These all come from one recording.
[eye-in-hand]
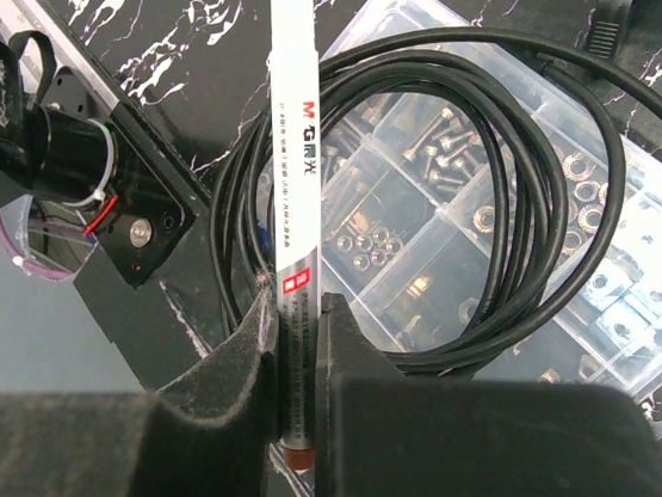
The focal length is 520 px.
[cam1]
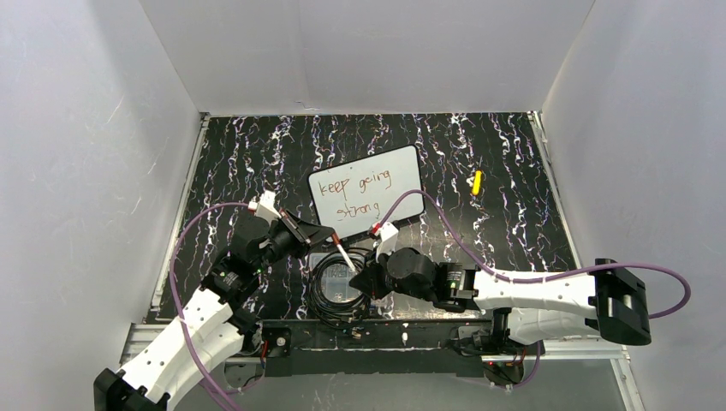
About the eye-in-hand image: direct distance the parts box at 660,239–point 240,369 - 19 cm
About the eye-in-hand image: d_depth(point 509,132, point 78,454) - 16 cm
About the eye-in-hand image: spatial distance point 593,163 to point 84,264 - 35 cm
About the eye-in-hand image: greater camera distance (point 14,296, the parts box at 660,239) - Point 14,296
